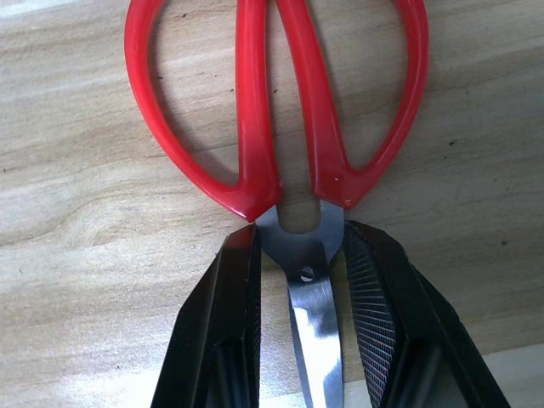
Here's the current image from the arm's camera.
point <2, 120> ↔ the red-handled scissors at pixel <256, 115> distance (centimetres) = 8.4
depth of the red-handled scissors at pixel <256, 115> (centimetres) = 10.0
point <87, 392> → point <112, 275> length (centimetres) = 4.0
